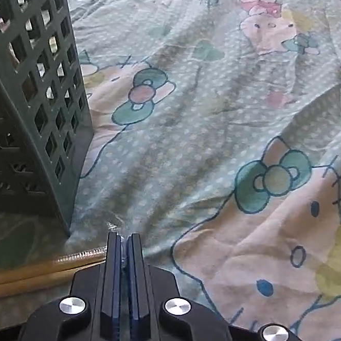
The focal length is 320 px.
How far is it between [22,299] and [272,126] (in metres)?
0.153

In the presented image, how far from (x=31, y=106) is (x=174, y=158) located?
0.265 feet

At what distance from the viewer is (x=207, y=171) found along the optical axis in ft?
0.503

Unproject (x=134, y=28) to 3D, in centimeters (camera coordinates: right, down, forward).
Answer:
(-2.7, -11.8, 24.3)

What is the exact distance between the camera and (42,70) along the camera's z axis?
0.105 m

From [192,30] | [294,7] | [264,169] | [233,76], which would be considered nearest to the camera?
[264,169]

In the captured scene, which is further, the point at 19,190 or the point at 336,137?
the point at 336,137

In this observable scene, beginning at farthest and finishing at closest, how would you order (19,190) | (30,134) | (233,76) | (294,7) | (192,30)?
(294,7) → (192,30) → (233,76) → (19,190) → (30,134)

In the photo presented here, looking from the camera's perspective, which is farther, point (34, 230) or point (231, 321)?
point (34, 230)

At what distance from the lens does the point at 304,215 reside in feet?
0.441

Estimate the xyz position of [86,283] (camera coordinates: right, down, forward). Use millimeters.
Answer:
(-25, 35, 90)

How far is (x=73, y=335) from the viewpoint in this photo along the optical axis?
0.068 metres

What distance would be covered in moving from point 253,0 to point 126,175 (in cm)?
24.2

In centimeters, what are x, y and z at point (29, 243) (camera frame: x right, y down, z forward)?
(-6.3, 3.3, 13.0)

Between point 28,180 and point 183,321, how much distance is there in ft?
0.257

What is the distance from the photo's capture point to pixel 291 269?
121mm

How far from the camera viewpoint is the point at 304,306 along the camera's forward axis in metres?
0.112

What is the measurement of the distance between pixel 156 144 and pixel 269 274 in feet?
0.281

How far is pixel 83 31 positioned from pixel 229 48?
0.123 meters

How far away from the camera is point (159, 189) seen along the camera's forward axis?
147 millimetres

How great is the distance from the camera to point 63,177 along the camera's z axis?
129 mm

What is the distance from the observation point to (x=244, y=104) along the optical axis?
0.599 ft
